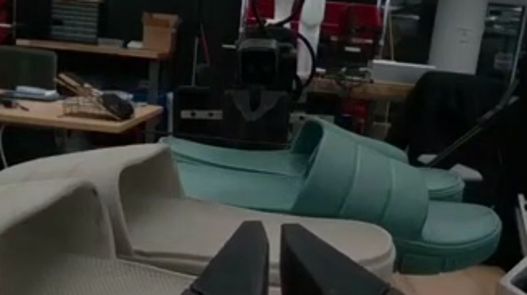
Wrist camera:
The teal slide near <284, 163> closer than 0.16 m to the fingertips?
No.
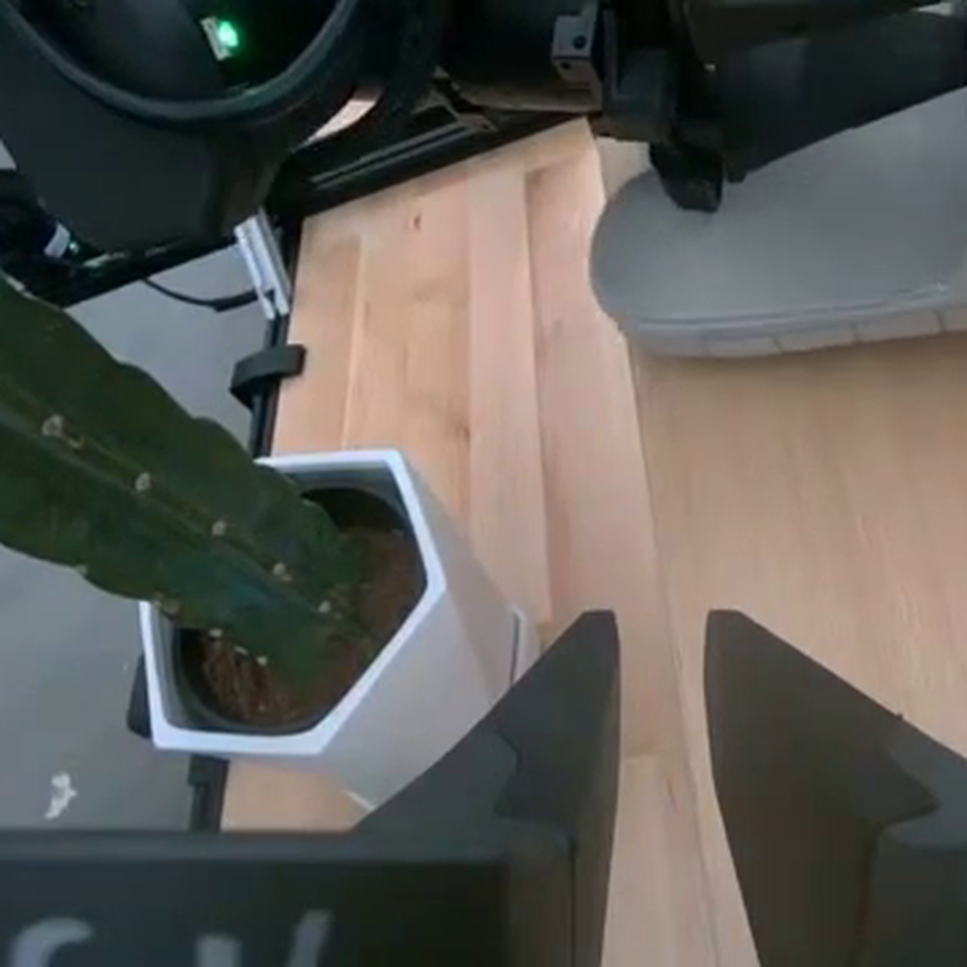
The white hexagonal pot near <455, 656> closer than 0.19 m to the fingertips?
No.
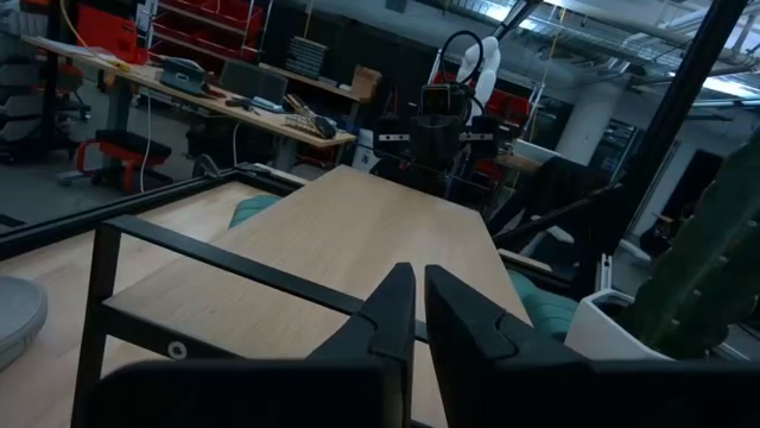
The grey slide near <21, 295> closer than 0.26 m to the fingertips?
No.
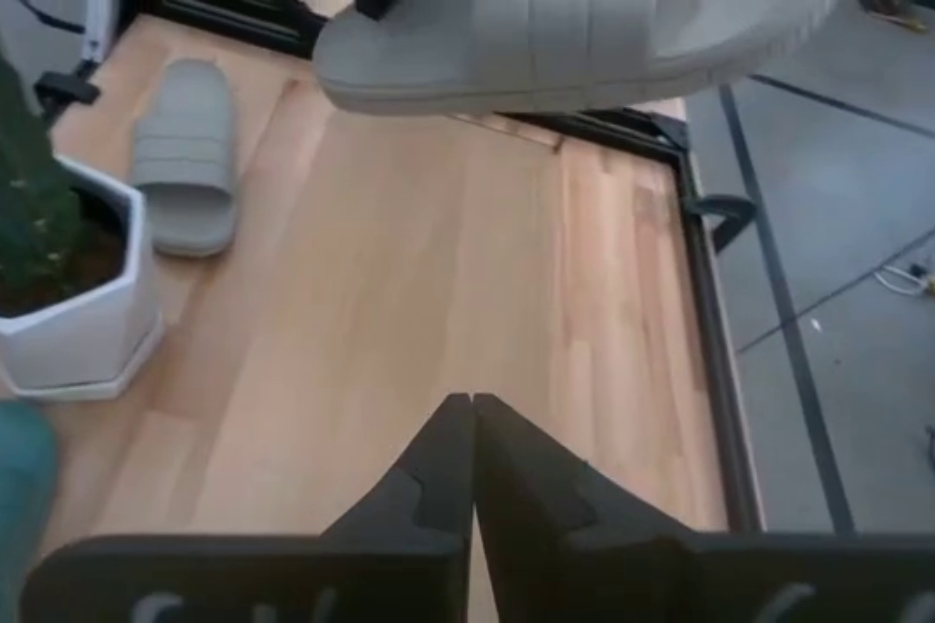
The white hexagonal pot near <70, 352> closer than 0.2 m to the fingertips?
No.
